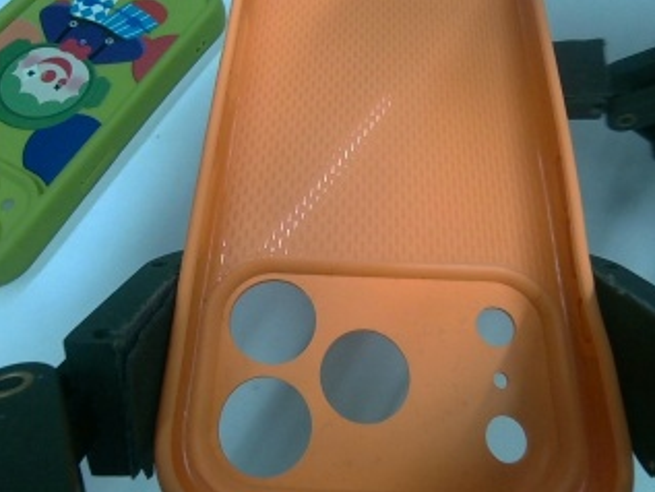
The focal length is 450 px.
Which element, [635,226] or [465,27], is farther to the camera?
[635,226]

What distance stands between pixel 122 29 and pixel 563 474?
207 mm

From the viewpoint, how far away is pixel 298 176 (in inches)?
3.47

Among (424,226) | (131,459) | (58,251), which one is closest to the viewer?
(131,459)

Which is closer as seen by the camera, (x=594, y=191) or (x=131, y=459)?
(x=131, y=459)

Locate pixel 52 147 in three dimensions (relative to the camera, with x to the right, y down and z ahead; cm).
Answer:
(-10.0, -3.6, 16.4)

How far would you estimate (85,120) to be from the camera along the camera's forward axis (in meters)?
0.168

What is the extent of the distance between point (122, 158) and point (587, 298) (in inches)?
6.49

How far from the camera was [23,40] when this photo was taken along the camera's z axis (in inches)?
7.09

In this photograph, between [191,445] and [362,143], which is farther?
[362,143]

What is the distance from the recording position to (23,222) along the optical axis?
152mm

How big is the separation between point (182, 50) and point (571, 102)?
0.145 m

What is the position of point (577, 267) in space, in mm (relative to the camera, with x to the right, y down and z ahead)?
(42, 4, 75)

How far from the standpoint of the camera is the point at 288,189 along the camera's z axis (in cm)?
8.7

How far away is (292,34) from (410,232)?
0.180ft

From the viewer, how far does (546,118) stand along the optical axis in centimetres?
8.8

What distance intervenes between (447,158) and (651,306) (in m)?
0.043

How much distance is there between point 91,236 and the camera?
164mm

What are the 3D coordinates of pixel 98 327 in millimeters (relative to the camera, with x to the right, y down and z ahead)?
(-32, 11, 62)

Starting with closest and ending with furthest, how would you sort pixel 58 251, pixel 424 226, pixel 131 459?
1. pixel 131 459
2. pixel 424 226
3. pixel 58 251

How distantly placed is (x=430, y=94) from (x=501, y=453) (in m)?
0.110

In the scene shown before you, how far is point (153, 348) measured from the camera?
0.223 ft

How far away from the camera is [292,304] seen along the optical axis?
0.157 meters
